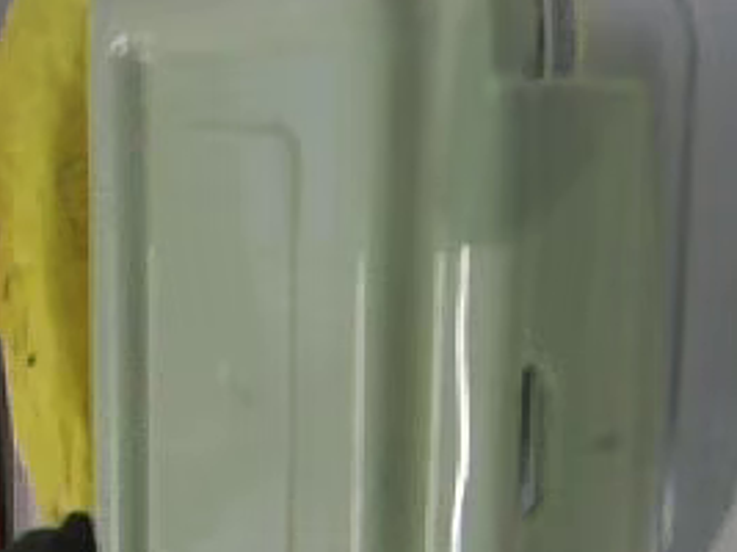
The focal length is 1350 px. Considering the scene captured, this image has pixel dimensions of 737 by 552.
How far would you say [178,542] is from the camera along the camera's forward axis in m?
0.21

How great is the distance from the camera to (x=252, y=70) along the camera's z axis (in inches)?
7.13

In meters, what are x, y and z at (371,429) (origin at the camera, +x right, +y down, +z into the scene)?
(0.000, 0.019, 0.167)

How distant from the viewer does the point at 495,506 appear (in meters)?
0.16

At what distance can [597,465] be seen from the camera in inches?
6.43

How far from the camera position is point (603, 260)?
0.524ft

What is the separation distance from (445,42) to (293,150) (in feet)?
0.10

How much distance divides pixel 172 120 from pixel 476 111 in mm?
63

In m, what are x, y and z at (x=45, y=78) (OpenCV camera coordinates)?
(-0.067, -0.041, 0.290)

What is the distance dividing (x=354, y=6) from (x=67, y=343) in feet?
0.50

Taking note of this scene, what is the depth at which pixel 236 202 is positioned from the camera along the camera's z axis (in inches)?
7.39

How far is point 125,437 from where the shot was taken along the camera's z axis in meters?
0.22

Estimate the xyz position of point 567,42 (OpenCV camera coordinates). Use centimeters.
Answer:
(2.3, -2.7, 15.6)

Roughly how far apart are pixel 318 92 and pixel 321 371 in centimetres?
3.5

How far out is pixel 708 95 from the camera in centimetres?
19.6

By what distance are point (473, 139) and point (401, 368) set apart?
1.16 inches

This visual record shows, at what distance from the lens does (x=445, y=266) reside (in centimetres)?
15.7

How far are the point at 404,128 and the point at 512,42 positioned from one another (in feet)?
0.05
